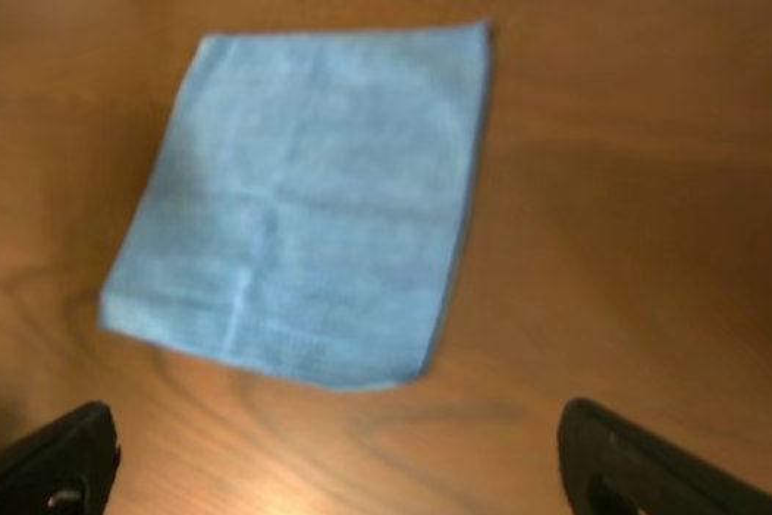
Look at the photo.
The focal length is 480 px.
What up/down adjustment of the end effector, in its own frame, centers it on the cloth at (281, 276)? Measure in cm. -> The gripper's vertical error to the cloth at (281, 276), expressed in its own frame, is 9.1 cm down.
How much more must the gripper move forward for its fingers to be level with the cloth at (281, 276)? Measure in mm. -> Along the gripper's pointing direction, the cloth at (281, 276) lies ahead of the fingertips by 257 mm.
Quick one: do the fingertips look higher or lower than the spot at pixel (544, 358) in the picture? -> The fingertips are lower in the picture.
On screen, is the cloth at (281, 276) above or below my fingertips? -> In the image, the cloth at (281, 276) is above the fingertips.
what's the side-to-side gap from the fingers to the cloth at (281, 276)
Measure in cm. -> The side-to-side move that centers the gripper on the cloth at (281, 276) is 4.0 cm left.
